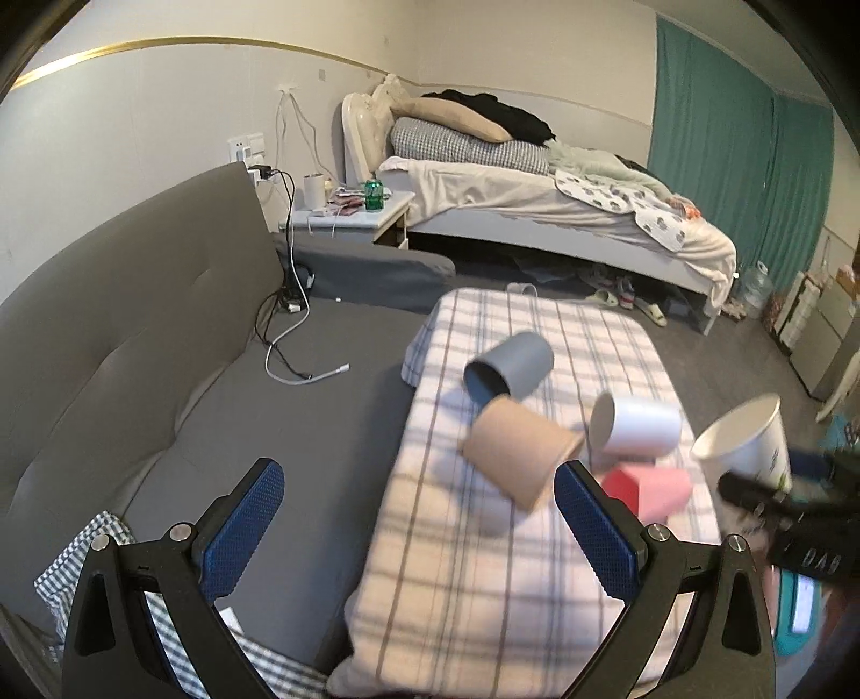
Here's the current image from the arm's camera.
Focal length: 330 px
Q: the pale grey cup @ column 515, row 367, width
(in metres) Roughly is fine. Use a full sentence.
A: The width across the pale grey cup @ column 515, row 367 works out to 0.07 metres.
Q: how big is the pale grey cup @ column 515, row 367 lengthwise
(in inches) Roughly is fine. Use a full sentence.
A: The estimated length of the pale grey cup @ column 515, row 367 is 5 inches.
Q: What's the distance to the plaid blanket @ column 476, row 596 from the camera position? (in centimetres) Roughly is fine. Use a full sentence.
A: The range from the camera to the plaid blanket @ column 476, row 596 is 23 centimetres.
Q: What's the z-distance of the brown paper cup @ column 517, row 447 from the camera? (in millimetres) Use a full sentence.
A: The camera is separated from the brown paper cup @ column 517, row 447 by 260 millimetres.
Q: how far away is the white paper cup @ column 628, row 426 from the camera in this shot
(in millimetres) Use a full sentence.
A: From where the picture was taken, the white paper cup @ column 628, row 426 is about 287 millimetres away.
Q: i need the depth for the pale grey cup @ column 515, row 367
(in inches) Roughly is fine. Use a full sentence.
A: Seen from the camera, the pale grey cup @ column 515, row 367 lies at a depth of 14 inches.
